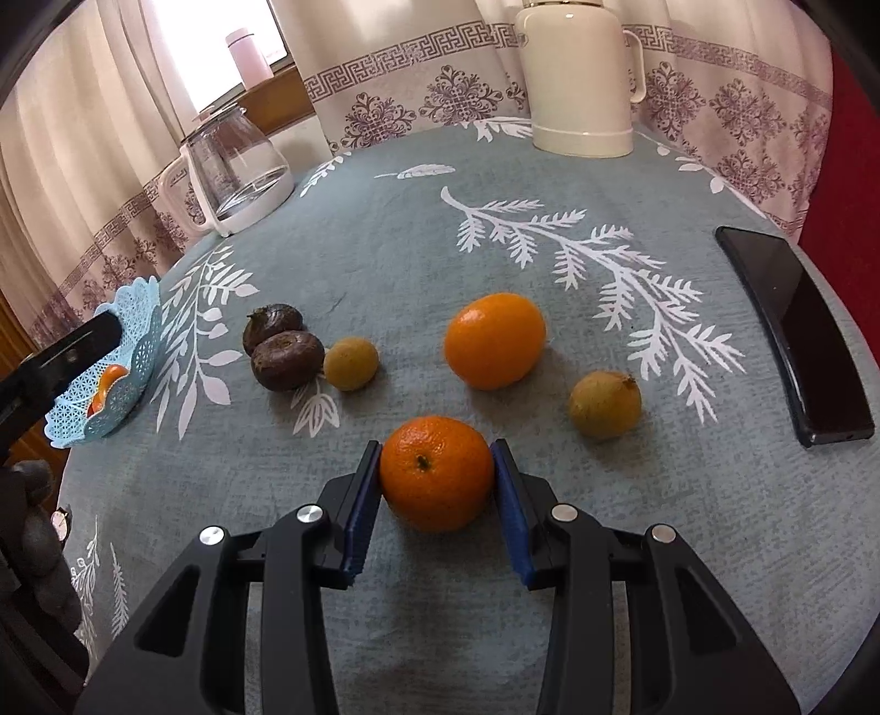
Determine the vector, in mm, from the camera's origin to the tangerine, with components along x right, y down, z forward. (0, 33, 96)
